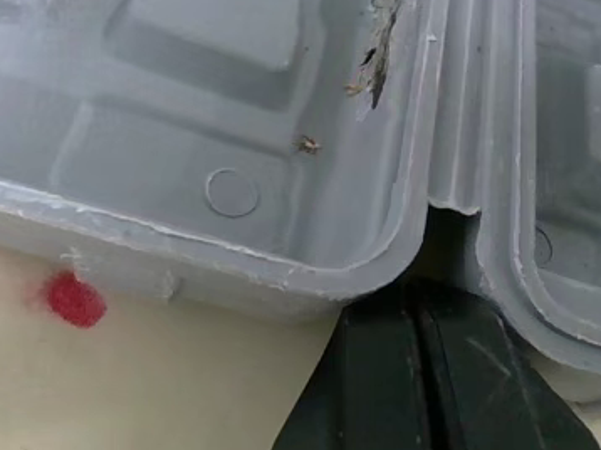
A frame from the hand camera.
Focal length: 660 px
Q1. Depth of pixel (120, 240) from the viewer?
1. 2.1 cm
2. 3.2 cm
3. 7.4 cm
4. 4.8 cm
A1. 3. 7.4 cm

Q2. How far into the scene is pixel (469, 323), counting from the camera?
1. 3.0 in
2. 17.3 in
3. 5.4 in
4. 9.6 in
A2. 1. 3.0 in

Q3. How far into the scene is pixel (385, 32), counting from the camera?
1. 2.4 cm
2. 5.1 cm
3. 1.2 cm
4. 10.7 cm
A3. 4. 10.7 cm

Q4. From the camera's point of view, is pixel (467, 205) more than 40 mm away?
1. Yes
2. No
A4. 1. Yes

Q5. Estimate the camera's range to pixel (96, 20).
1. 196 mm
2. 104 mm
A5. 2. 104 mm

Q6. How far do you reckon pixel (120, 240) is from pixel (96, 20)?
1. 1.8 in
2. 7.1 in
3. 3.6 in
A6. 1. 1.8 in

